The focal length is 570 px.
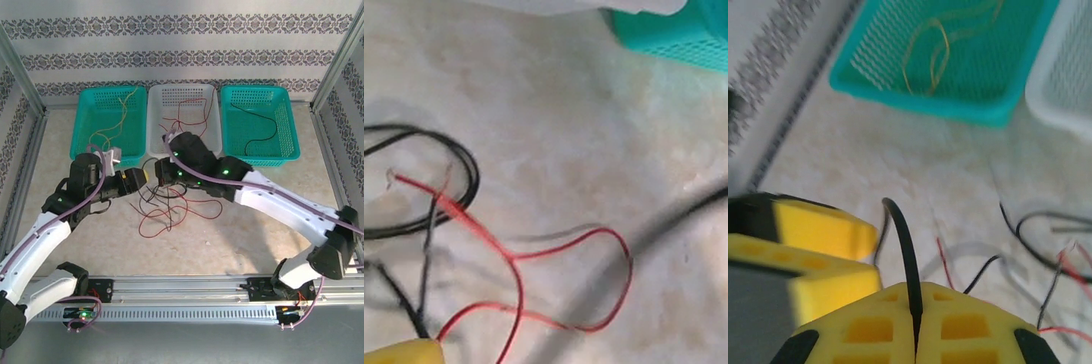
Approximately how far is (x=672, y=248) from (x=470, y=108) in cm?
21.1

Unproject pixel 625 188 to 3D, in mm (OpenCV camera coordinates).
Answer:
(63, 5, 440)

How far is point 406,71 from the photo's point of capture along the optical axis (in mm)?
333

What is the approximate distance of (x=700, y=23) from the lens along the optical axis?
378 millimetres

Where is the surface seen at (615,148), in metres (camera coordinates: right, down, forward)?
(0.055, -0.027, 0.442)

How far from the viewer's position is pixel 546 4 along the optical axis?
14.60 inches

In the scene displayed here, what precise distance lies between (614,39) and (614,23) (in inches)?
0.58

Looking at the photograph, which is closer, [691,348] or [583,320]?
[583,320]

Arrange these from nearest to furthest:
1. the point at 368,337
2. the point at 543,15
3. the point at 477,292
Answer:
the point at 368,337
the point at 477,292
the point at 543,15

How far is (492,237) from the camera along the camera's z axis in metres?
0.35

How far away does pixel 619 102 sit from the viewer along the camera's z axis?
45.7 cm

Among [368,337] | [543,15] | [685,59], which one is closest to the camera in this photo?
[368,337]

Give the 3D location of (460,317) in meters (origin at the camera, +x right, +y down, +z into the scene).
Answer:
(-0.047, 0.075, 0.323)

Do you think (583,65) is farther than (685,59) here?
No

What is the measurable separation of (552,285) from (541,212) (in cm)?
4.8

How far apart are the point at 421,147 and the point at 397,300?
8.6 centimetres

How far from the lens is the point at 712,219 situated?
20.19 inches

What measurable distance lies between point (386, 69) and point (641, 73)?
0.779ft

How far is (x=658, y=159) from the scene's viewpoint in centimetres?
47.6

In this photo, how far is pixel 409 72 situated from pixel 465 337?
0.15 metres

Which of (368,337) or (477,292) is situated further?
(477,292)

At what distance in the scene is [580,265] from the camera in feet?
1.29

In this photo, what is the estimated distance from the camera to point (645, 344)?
0.42 meters
